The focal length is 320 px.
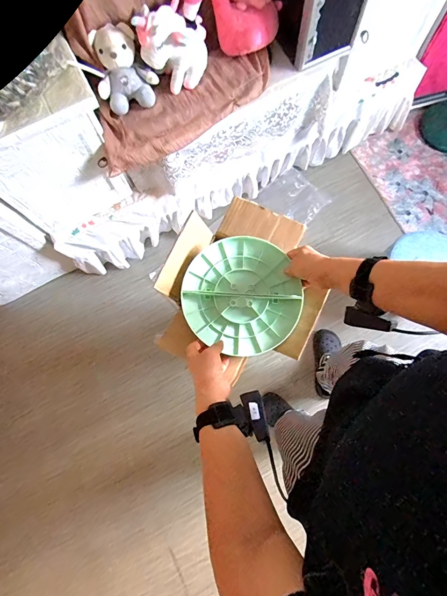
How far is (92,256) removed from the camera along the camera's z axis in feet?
4.25

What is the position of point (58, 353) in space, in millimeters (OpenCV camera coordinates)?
(-771, 261, 1473)

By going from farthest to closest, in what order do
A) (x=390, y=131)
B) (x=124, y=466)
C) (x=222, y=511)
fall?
(x=390, y=131), (x=124, y=466), (x=222, y=511)

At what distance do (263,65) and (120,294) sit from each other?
1052 millimetres

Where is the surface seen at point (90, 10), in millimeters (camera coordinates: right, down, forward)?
(-328, -711, 780)

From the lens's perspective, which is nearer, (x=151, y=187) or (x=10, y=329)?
(x=151, y=187)

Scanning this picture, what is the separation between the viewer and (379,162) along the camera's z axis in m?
1.53

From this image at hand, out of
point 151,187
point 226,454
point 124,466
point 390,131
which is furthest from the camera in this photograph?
point 390,131

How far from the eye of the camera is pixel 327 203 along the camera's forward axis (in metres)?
1.48

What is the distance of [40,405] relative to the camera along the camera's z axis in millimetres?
1405

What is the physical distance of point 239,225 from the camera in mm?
682

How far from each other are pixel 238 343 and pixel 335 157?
4.276ft

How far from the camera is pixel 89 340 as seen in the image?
1.49 m

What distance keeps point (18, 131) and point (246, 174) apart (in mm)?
834

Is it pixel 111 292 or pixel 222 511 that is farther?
pixel 111 292

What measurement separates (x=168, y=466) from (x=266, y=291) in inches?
45.56

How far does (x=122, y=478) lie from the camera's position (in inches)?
53.41

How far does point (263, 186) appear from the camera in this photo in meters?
1.49

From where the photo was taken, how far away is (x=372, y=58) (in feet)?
3.81

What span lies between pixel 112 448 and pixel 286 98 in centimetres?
153.2

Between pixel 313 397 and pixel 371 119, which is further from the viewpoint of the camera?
pixel 371 119

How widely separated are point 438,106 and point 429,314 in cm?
171.2

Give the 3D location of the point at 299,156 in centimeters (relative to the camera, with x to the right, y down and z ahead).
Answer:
(35.0, -65.6, 146.1)
